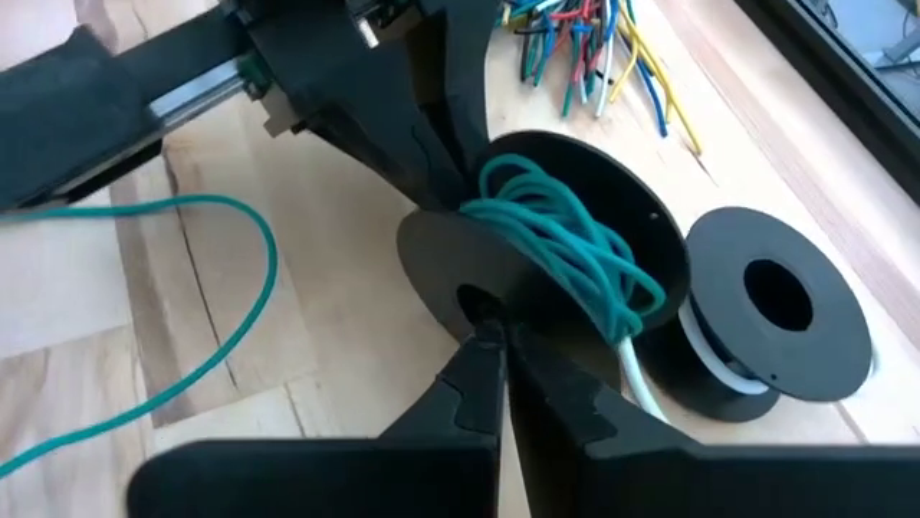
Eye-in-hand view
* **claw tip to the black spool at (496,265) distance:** 1.8 centimeters.
